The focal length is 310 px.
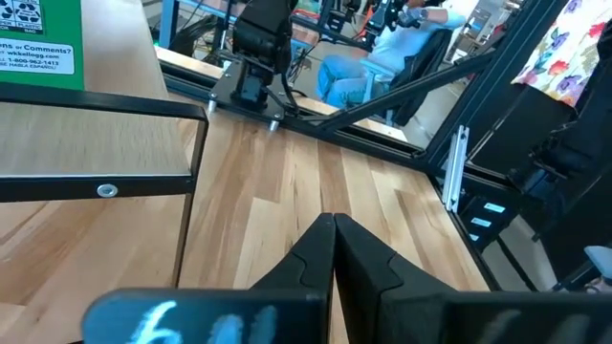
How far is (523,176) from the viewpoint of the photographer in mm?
639

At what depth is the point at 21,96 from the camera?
9.8 centimetres

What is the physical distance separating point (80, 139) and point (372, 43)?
1.657 meters

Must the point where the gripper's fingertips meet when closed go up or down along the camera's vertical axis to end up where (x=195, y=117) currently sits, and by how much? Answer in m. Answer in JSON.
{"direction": "up", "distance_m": 0.042}

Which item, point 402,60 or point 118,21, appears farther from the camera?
point 402,60

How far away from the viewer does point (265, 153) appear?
45.9 cm

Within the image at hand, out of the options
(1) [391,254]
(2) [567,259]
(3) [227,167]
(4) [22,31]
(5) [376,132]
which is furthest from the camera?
(2) [567,259]

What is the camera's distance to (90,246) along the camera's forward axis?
0.253 metres

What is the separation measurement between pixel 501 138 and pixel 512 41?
290.1cm

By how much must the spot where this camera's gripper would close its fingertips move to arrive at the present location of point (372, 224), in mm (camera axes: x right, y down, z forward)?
(75, 46, 301)

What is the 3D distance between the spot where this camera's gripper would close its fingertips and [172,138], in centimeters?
10.5

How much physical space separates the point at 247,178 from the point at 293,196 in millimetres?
63

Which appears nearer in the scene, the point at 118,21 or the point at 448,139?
the point at 118,21

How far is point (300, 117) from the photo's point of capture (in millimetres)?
548

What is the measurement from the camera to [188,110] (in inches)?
4.93

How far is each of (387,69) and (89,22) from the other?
179.1 centimetres

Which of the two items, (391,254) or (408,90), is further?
(408,90)

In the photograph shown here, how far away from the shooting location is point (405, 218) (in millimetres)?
448

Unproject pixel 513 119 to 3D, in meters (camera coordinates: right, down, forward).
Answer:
(1.892, -0.508, 2.838)

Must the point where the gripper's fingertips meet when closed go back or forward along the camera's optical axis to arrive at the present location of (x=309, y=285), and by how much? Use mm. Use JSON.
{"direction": "back", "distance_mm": 50}

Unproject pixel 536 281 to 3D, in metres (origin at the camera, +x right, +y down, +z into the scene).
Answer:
(1.492, 0.697, 1.999)

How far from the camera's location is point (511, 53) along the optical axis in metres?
0.465

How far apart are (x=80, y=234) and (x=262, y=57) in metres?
0.332

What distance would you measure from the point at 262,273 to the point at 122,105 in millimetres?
215

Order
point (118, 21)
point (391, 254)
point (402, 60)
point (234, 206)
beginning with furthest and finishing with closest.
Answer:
point (402, 60) > point (234, 206) > point (118, 21) > point (391, 254)

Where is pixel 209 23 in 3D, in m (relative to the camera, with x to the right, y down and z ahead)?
(-0.670, -1.029, 2.089)

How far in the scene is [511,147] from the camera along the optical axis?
108.97 inches
